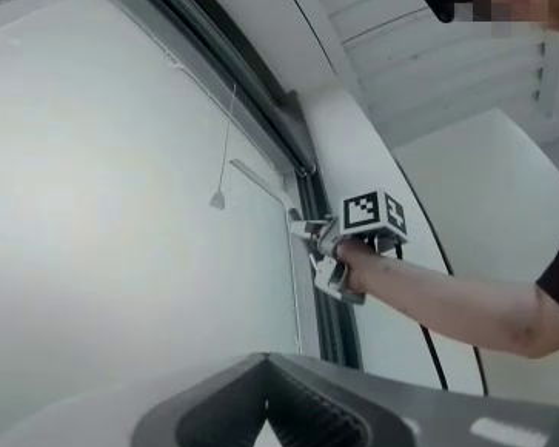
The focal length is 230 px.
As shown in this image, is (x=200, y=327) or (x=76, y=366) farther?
(x=200, y=327)

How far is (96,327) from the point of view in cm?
16.4

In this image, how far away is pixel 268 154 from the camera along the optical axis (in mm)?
726

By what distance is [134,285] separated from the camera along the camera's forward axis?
219 millimetres

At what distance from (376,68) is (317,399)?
188.4cm

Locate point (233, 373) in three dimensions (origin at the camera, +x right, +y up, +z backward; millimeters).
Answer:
(-18, -59, -80)

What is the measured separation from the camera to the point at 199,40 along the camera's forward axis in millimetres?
425

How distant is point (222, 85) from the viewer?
53.4 cm

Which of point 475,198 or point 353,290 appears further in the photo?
point 475,198

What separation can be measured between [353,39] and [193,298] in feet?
5.605

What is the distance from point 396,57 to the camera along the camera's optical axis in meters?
1.348

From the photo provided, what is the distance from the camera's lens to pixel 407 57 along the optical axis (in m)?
1.343

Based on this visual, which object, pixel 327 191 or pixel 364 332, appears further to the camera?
pixel 327 191

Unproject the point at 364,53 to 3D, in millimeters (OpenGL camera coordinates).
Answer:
(560, 1130, -1335)

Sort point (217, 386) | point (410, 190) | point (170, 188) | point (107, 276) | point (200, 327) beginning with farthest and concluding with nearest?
point (410, 190) > point (170, 188) > point (200, 327) > point (107, 276) > point (217, 386)

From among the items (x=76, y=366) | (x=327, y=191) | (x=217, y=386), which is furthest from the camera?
(x=327, y=191)

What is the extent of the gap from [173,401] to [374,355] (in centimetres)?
54.3

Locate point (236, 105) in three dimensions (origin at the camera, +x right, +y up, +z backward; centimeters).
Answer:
(-11.1, 31.4, -58.3)

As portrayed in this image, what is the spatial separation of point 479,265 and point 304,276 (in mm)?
426

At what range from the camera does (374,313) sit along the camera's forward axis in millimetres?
518

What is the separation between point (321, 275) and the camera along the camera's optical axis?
13.70 inches

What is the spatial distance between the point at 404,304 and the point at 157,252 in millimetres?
324

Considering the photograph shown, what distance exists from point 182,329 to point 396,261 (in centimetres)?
29.6
